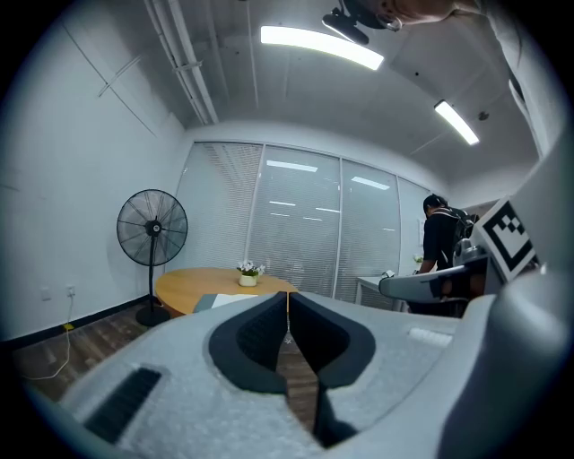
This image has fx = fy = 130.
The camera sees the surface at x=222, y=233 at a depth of five feet.
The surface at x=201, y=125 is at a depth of five feet.
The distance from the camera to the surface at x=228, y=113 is six feet.
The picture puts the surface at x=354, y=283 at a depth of five feet.
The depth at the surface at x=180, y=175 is five feet.
